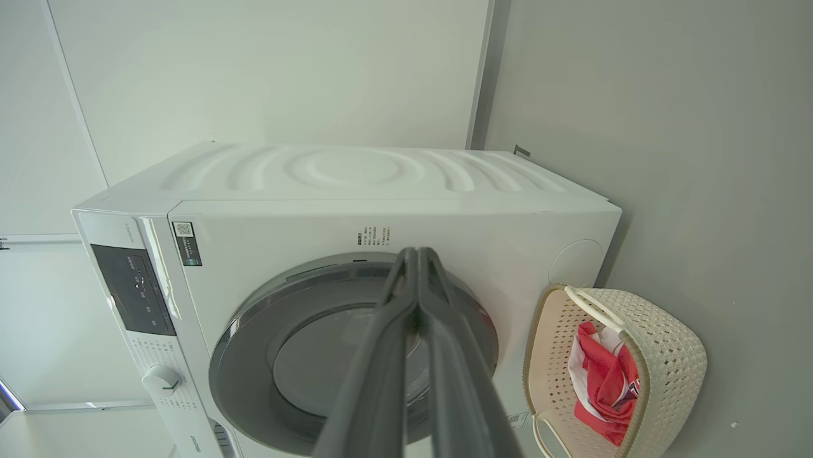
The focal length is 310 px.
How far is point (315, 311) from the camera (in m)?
0.434
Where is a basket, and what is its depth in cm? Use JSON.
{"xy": [664, 345], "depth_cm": 35.7}
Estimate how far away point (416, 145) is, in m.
0.952
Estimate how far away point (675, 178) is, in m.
0.423
